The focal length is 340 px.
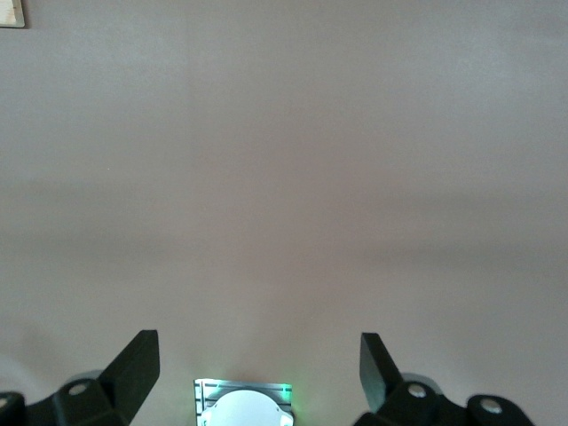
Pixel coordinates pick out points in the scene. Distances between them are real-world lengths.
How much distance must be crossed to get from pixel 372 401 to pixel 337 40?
484 millimetres

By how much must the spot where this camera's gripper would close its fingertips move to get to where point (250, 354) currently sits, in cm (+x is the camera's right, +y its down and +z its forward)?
(-5.8, 21.1, 49.8)

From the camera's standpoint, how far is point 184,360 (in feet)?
2.20

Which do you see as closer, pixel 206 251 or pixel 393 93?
pixel 393 93

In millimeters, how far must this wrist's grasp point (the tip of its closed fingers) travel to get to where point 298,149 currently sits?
409

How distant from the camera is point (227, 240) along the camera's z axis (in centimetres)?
59.0

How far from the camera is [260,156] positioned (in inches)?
21.43

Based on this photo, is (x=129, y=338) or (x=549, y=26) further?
(x=129, y=338)

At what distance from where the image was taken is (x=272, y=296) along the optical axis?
0.62 m

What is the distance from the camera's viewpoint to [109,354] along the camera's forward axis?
2.214 feet

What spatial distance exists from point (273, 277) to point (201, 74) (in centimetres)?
35.0

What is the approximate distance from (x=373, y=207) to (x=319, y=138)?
0.14 m

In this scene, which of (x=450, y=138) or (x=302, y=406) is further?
(x=302, y=406)

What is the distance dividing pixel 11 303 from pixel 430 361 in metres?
0.81

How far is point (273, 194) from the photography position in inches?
22.15

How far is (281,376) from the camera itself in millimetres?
675

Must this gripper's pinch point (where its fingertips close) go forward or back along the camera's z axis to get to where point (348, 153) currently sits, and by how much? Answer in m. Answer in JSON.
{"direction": "forward", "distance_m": 0.373}

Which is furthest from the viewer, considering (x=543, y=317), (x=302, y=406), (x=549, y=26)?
(x=302, y=406)

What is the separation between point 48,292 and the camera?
0.64 m

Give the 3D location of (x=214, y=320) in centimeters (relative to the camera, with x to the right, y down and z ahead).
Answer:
(-13.5, 19.9, 64.1)

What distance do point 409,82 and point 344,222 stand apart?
23.5 cm

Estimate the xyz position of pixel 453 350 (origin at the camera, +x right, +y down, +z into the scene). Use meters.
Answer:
(0.314, 0.255, 0.640)

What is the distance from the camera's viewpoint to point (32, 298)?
25.26 inches

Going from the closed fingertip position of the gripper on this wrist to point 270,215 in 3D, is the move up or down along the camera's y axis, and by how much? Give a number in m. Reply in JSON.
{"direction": "up", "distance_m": 0.058}

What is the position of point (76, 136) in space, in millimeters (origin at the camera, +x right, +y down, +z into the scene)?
(-335, -125, 545)

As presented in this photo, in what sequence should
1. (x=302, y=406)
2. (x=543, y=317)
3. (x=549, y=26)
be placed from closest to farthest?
(x=549, y=26)
(x=543, y=317)
(x=302, y=406)

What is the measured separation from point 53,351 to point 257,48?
688 millimetres
